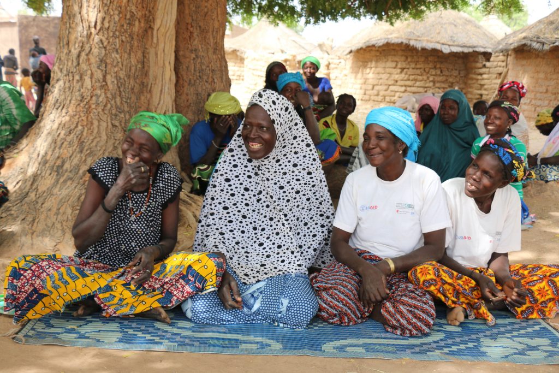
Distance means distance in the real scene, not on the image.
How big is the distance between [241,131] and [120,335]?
58.3 inches

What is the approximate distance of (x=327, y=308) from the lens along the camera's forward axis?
2965 millimetres

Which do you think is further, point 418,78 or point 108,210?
point 418,78

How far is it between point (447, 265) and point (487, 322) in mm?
410

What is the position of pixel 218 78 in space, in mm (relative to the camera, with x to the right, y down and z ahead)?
(-699, -1230, 5613)

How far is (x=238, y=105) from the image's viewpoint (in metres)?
5.30

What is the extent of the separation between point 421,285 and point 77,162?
2920mm

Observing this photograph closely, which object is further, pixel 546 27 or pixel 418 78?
pixel 418 78

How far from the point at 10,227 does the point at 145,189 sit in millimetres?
1551

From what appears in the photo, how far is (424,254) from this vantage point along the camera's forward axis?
120 inches

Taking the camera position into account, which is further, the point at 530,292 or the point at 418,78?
the point at 418,78

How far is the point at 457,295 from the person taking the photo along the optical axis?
3.05m

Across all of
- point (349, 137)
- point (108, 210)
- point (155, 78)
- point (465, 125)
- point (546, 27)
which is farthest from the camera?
point (546, 27)

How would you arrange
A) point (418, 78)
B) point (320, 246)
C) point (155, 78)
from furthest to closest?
point (418, 78), point (155, 78), point (320, 246)

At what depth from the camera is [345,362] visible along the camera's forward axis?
2574 millimetres

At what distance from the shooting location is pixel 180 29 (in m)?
5.25

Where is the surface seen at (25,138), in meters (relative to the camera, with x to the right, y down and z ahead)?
(-2.29, -0.43, 4.44)

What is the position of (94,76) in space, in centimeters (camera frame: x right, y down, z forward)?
(-157, -94, 420)

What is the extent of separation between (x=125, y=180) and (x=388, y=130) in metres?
1.61

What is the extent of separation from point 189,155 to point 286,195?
7.63 feet

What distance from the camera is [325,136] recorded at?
6.07 meters

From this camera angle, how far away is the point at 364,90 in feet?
55.5

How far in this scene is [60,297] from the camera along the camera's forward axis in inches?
106
